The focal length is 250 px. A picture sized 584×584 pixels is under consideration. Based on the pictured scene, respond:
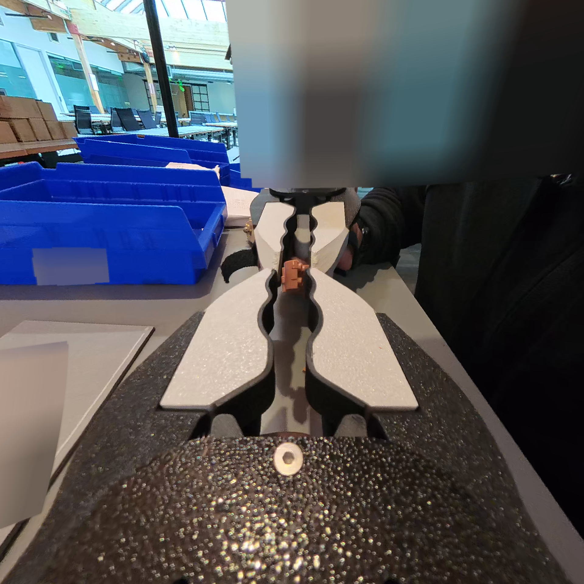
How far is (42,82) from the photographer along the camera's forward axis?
4.788 meters

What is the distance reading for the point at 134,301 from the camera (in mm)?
282

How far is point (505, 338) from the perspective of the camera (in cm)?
19.0

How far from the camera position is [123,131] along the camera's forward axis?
4.076m

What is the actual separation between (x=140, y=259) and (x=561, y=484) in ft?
1.319

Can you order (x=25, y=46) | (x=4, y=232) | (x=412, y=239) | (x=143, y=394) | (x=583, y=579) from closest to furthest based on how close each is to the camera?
(x=143, y=394)
(x=583, y=579)
(x=4, y=232)
(x=412, y=239)
(x=25, y=46)

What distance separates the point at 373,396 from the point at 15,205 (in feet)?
1.132

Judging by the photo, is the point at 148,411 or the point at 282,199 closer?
the point at 148,411

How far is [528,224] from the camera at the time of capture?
183 mm

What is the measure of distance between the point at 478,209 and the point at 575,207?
76mm

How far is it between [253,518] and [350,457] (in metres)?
0.021

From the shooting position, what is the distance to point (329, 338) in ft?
0.271

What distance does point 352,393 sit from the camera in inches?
2.57

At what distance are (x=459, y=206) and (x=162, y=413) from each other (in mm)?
312

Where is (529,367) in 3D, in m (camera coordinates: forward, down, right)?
(0.172, 0.053, 0.167)

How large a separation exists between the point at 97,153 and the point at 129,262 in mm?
485

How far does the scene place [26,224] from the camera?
0.800 ft

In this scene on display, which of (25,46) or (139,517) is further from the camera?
(25,46)

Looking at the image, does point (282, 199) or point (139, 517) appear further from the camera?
point (282, 199)

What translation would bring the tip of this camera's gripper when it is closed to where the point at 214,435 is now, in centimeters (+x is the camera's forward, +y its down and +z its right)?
(-8.7, 4.4, -1.7)

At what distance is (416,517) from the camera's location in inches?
1.65

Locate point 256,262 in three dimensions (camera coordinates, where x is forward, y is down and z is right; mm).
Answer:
(228, -28, -33)

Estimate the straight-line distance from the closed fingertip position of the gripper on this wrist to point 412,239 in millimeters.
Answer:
325

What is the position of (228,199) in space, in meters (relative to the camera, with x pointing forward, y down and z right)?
(0.504, -0.191, -0.131)

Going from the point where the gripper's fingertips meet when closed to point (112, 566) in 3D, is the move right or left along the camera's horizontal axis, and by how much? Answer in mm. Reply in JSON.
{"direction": "left", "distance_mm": 26}

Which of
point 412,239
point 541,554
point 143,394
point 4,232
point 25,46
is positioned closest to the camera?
point 541,554

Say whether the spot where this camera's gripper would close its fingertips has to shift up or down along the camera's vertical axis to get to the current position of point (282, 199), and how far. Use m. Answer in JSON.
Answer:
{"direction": "up", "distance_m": 0.073}
